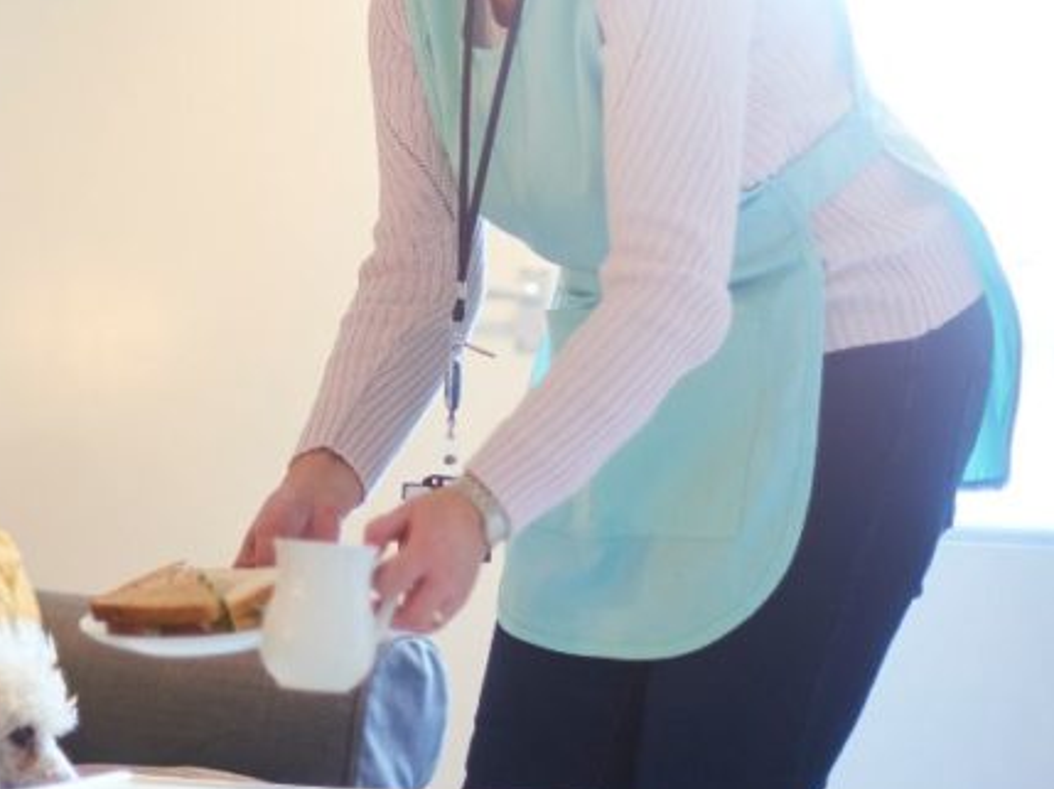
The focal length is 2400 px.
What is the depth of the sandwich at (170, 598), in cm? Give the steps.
Endpoints: (91, 599), (269, 598)
Physical span ≈ 10.1 cm
Span in pixels = sqrt((269 - 91)^2 + (599 - 598)^2) = 178 px
Depth = focal length * physical span / span in pixels = 2400 * 10.1 / 178 = 136.2 cm
